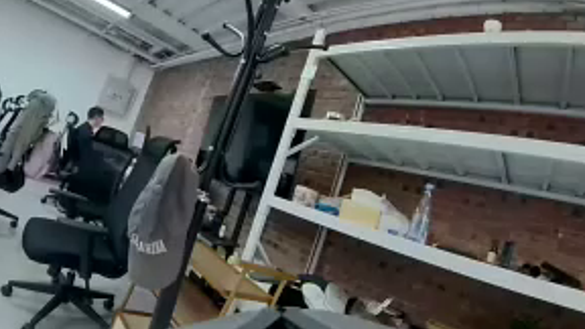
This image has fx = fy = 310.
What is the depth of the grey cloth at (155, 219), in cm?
62.0
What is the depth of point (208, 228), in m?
2.151
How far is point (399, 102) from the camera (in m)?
1.817
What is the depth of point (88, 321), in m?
1.434
